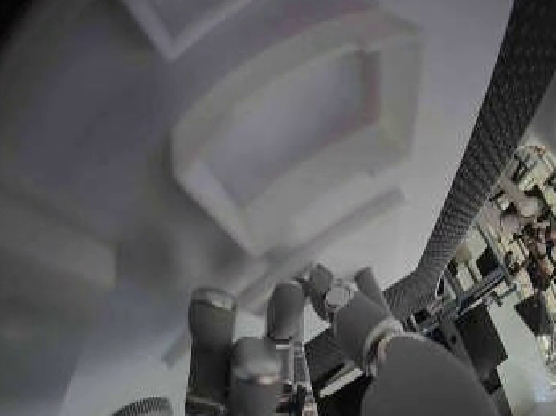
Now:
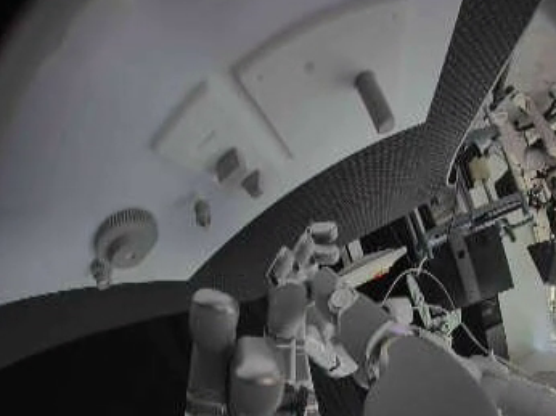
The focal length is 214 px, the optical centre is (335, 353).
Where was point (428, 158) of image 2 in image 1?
[418, 285]
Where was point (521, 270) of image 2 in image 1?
[512, 330]
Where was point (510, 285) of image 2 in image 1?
[503, 355]
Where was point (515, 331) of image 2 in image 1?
[515, 391]
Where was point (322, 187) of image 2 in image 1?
[322, 337]
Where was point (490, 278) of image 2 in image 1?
[484, 353]
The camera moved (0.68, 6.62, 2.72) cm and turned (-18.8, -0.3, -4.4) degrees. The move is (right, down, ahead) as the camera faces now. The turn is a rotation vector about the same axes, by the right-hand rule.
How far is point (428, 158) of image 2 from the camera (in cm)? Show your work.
Match in image 1: (418, 285)
Lens distortion: too large to triangulate
Depth by eye ≈ 28.8 cm
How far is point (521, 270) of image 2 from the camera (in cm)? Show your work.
Match in image 1: (512, 330)
Lens distortion: too large to triangulate
Depth by eye ≈ 207.9 cm
